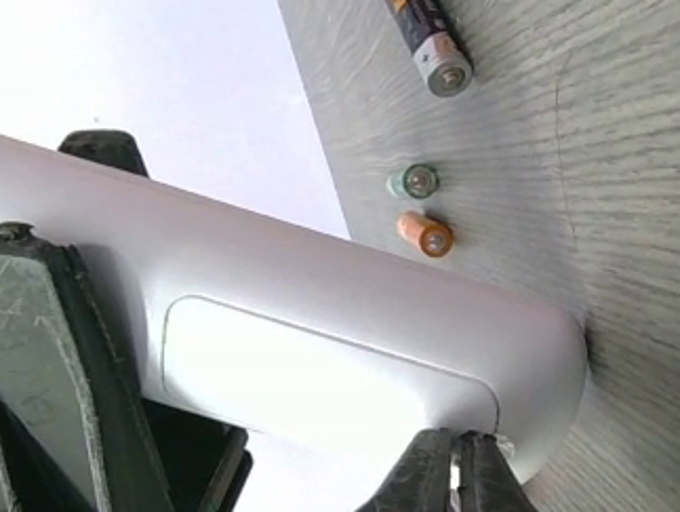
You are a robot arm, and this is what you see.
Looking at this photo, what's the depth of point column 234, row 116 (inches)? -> 28.4 in
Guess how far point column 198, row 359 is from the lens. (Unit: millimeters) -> 149 mm
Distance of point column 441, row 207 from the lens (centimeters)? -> 25.9 cm
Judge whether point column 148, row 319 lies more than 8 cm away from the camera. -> yes
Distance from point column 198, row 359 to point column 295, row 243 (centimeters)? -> 2.7 cm
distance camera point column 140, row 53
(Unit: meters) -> 0.711 m
